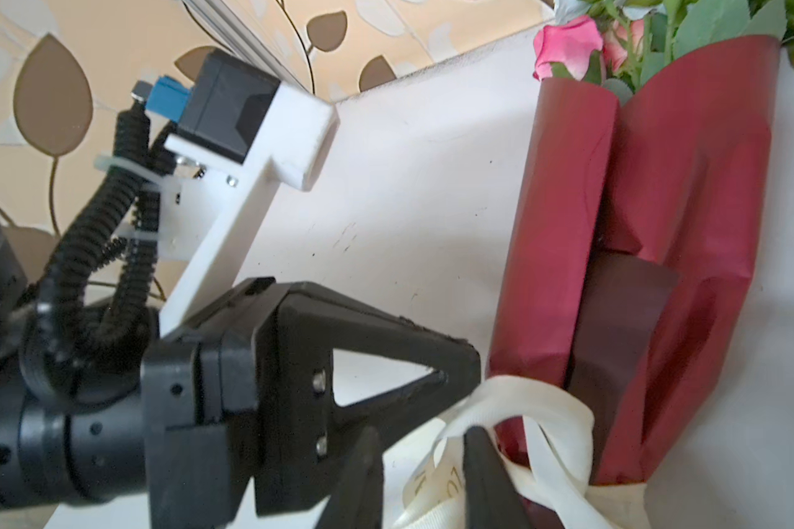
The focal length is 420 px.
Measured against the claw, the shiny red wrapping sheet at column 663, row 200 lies right.
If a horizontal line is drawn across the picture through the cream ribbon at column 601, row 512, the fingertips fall above it.
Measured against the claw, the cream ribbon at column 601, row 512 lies right.
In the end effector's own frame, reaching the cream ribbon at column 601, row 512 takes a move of 65 millimeters right, 68 millimeters down and 25 millimeters forward.
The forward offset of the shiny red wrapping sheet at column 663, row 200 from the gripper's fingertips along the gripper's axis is 109 millimeters.
